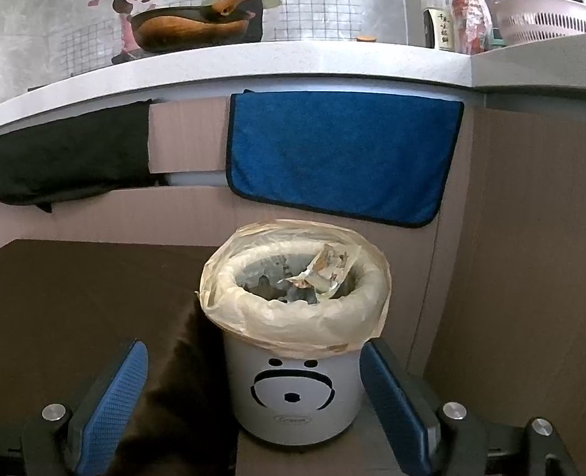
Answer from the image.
Q: Quick one: the black cloth near (58,165) or the trash bin near (297,363), which is farther out from the camera? Reply in plain English.
A: Of the pair the trash bin near (297,363) and the black cloth near (58,165), the one farther out is the black cloth.
Q: what depth is the blue towel near (344,154) at
Reply in plain English.
A: Seen from the camera, the blue towel near (344,154) lies at a depth of 519 millimeters.
Q: For this image, determine the depth of the gray counter near (201,77). Reply in plain English.
A: From where the picture was taken, the gray counter near (201,77) is about 472 millimeters away.
Q: How far off is the thin yellowish bag near (294,314) from whoever took this picture? Reply in plain English.
A: The distance from the camera to the thin yellowish bag near (294,314) is 375 millimeters.
Q: Find the real distance, not the image one, between the spot at pixel (411,209) and the black cloth near (58,165). Reply in plain English.
A: The estimated distance from the black cloth near (58,165) to the spot at pixel (411,209) is 669 millimeters.
